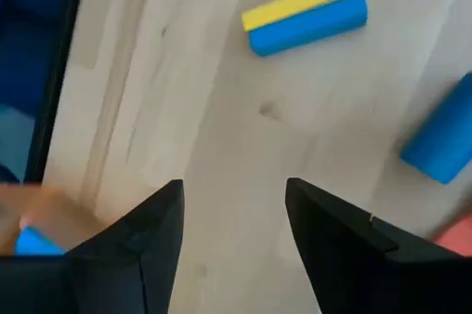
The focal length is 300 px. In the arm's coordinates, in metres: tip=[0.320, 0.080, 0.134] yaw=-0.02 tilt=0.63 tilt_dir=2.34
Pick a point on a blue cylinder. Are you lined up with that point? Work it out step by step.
Blue cylinder: pixel (464, 123)
Where the gripper would land if lowered straight down: (296, 183)
Error right in the picture ≈ 0.094 m
Error up in the picture ≈ 0.036 m
Picture right, in the arm's axes = (cos(yaw), sin(yaw)) = (cos(-0.02), sin(-0.02)) = (1.000, -0.020)
Picture up, in the arm's axes = (-sin(yaw), cos(yaw)) = (0.020, 1.000)
Move = error right × picture right + error up × picture up = 0.094 × (1.000, -0.020) + 0.036 × (0.020, 1.000) = (0.095, 0.034) m
New position = tip + move = (0.320, 0.080) + (0.095, 0.034) = (0.415, 0.114) m
Length of the move = √(0.095² + 0.034²) = 0.101 m
Lined up (within 0.02 m)? 0.101 ≥ 0.02, so no
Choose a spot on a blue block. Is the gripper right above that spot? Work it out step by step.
Blue block: pixel (338, 17)
Where the gripper would land if lowered straight down: (296, 183)
Error right in the picture ≈ 0.034 m
Error up in the picture ≈ 0.107 m
Picture right, in the arm's axes = (cos(yaw), sin(yaw)) = (cos(-0.02), sin(-0.02)) = (1.000, -0.020)
Picture up, in the arm's axes = (-sin(yaw), cos(yaw)) = (0.020, 1.000)
Move = error right × picture right + error up × picture up = 0.034 × (1.000, -0.020) + 0.107 × (0.020, 1.000) = (0.036, 0.106) m
New position = tip + move = (0.320, 0.080) + (0.036, 0.106) = (0.356, 0.186) m
Length of the move = √(0.036² + 0.106²) = 0.112 m
Lined up (within 0.02 m)? 0.112 ≥ 0.02, so no
